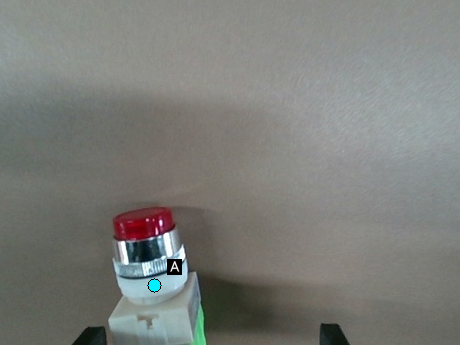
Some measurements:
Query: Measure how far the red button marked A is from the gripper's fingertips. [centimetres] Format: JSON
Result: {"result_cm": 3.7}
